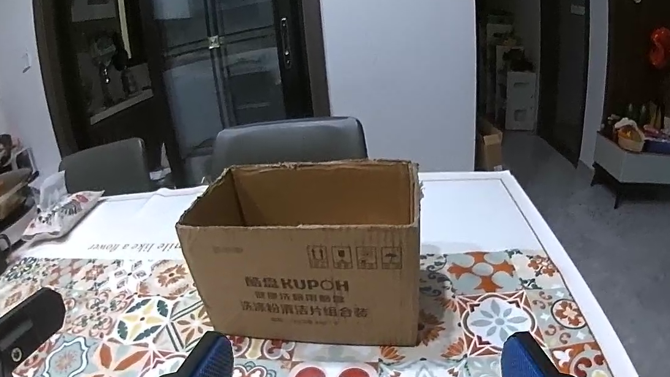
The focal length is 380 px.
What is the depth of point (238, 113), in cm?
159.9
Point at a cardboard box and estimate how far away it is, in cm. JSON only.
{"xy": [305, 252], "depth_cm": 32.4}
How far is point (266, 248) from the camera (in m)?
0.327
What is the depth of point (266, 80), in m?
1.517
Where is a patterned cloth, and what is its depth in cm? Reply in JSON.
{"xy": [135, 316], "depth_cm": 44.0}
